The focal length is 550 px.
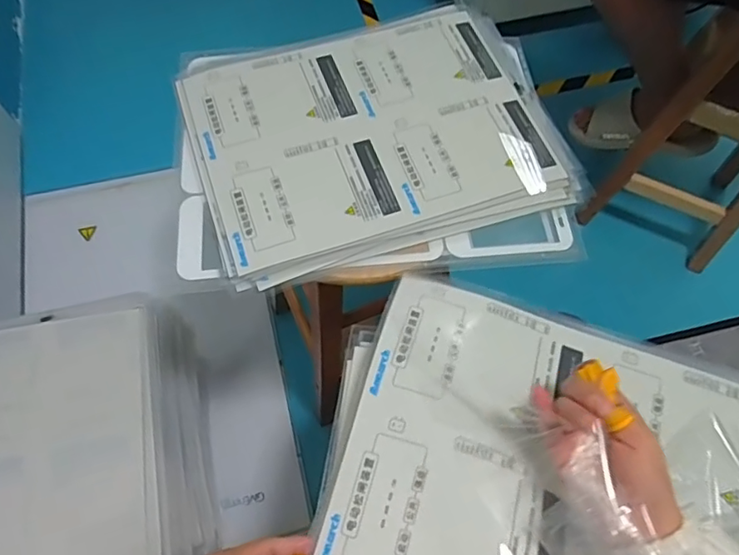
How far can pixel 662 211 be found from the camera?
1264 mm

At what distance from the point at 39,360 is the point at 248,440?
0.45 m

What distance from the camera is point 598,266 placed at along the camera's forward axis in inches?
58.58

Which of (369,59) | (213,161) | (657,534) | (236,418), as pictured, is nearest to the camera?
(657,534)

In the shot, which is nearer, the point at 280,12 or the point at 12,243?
the point at 12,243

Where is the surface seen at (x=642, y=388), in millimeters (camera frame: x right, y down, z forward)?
(242, 99, 495)

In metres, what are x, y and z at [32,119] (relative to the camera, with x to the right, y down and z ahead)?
(-0.921, -0.432, 1.507)

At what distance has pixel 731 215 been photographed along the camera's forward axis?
1.12 metres

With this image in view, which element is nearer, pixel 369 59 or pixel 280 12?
pixel 369 59

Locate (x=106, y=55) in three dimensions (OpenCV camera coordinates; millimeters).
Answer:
(-755, -639, 1587)

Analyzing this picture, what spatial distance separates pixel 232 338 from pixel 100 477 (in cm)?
42.5

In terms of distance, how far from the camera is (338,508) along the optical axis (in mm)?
436

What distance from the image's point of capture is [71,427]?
0.79 meters

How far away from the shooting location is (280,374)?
1.17 m

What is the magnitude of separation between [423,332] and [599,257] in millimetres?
1134

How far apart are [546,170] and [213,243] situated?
368 millimetres

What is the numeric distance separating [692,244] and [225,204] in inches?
45.23

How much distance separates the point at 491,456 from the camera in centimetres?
43.4

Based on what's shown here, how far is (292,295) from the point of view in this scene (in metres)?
0.96

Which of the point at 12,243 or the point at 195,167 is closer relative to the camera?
the point at 195,167

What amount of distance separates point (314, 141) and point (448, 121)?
0.16 meters

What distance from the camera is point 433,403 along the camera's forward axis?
1.496ft

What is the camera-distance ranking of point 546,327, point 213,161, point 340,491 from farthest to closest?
point 213,161, point 546,327, point 340,491
